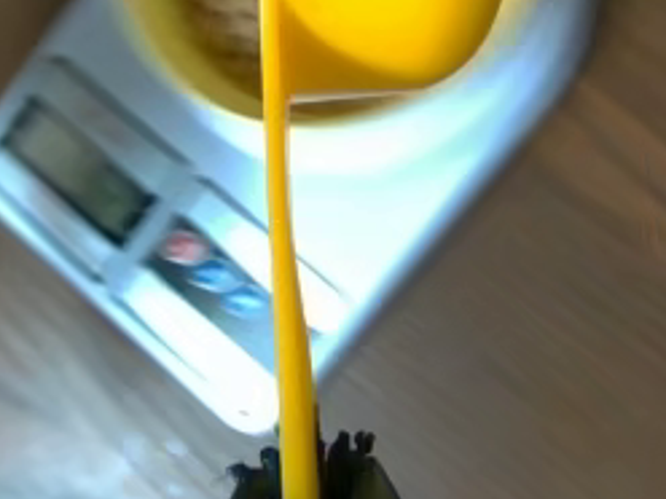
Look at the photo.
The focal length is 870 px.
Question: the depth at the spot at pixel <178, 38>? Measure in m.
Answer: approximately 0.256 m

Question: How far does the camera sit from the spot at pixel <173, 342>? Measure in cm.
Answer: approximately 30.5 cm

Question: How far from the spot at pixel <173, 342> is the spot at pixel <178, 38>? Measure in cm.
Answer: approximately 10.8 cm

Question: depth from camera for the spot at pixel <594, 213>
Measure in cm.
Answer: approximately 30.0 cm

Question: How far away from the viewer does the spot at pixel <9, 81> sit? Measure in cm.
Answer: approximately 33.8 cm

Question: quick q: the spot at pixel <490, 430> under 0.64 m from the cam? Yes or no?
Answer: yes

